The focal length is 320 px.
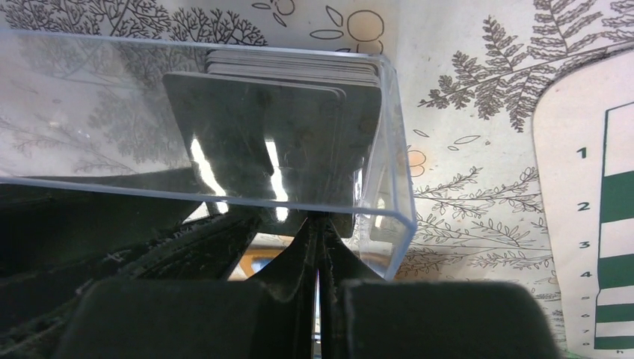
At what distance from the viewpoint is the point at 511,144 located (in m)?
0.125

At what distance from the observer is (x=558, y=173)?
132mm

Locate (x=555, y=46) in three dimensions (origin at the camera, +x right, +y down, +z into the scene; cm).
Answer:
(7.0, -4.1, 9.5)

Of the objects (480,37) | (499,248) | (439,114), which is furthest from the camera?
(499,248)

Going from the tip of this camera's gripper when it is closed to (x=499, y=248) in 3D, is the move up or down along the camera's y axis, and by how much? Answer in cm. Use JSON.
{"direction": "down", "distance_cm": 1.9}

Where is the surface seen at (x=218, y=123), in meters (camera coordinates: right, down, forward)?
(-0.039, -0.023, 0.124)

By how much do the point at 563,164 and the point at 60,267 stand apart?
0.170 metres

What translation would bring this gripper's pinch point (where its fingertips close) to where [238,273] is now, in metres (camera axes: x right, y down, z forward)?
(-0.060, 0.049, 0.091)

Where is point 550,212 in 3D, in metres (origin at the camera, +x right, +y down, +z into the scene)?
(0.109, 0.014, 0.152)

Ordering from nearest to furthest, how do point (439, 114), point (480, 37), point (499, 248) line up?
point (480, 37) < point (439, 114) < point (499, 248)

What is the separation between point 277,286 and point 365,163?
59 mm

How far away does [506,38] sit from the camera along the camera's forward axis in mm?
95

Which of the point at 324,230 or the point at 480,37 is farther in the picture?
the point at 324,230

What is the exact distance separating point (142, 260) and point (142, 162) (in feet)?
0.263

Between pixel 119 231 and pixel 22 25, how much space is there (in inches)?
3.02

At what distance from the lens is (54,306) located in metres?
0.069

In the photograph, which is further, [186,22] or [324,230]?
[324,230]

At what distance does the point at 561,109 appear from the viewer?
4.30 inches

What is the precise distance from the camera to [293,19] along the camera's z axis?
0.319 feet

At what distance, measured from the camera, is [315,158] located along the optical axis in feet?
0.396

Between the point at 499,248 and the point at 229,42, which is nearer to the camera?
the point at 229,42

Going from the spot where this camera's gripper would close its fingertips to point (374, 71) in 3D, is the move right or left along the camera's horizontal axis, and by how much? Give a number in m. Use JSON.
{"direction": "right", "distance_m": 0.018}

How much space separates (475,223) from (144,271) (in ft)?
0.495

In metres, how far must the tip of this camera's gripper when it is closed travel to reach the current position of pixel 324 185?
0.029

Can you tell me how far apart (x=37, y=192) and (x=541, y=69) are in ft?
0.515

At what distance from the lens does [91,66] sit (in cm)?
11.6

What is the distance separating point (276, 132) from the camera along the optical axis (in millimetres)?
119
